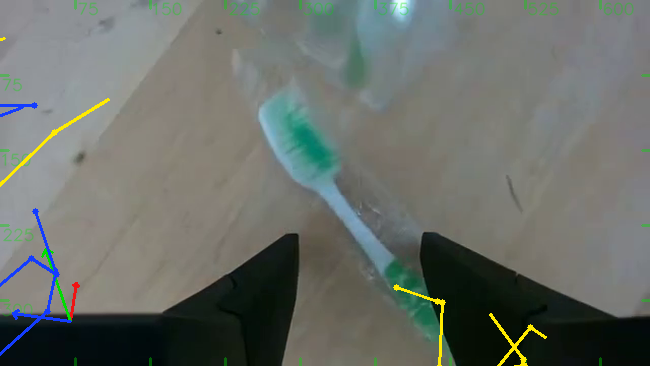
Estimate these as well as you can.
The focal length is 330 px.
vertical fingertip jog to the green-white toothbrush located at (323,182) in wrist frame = 0.017 meters up
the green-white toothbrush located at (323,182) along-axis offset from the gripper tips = 0.012 meters
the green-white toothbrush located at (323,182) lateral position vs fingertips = 0.012 meters left
